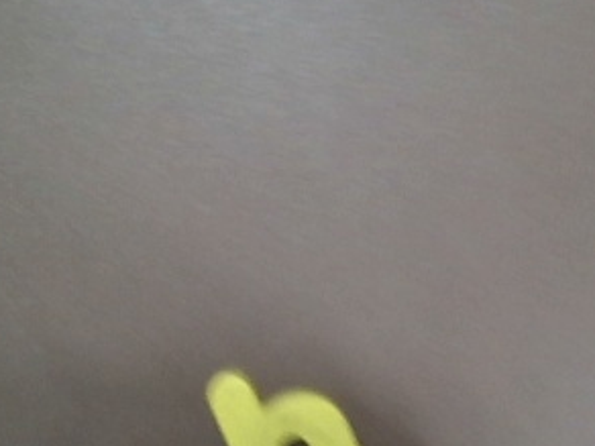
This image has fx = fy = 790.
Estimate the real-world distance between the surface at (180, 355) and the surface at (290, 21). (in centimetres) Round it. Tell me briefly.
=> It's about 7 cm.
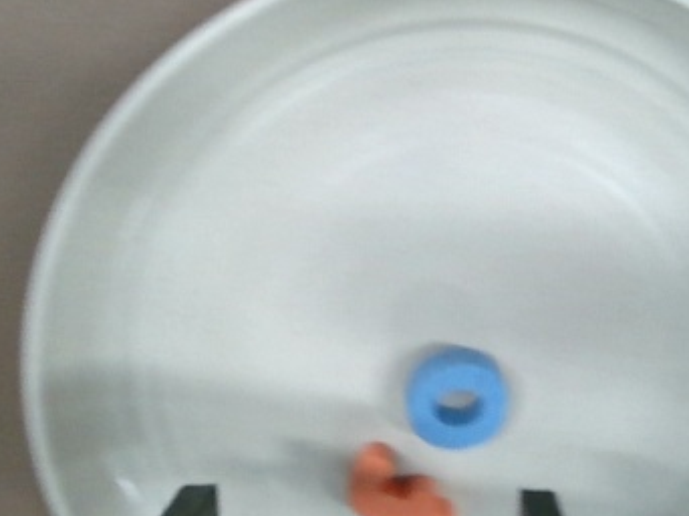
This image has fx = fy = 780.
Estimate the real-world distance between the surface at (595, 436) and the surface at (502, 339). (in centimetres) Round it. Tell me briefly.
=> It's about 4 cm.
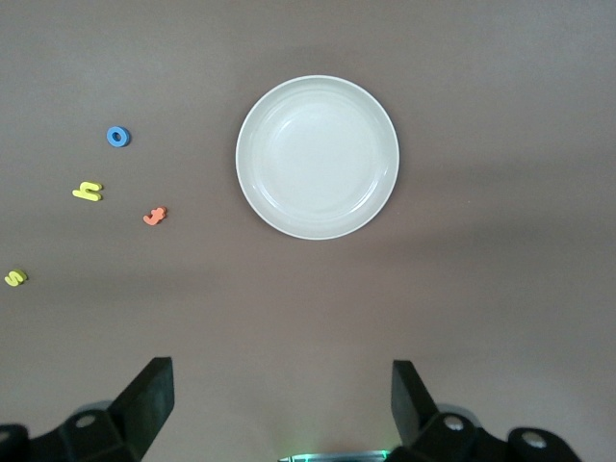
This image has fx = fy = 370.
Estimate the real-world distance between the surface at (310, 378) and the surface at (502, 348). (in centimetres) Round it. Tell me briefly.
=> It's about 30 cm.
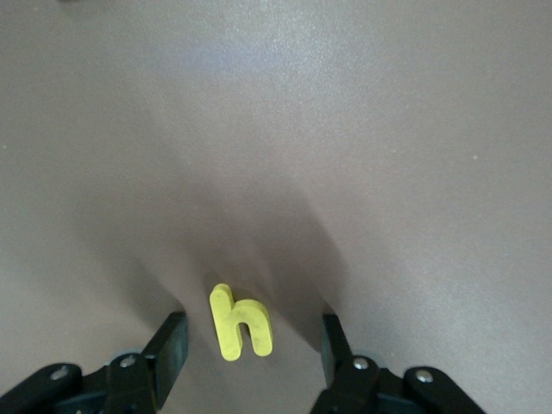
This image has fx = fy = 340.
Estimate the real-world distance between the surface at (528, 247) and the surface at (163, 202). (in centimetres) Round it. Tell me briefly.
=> It's about 16 cm.
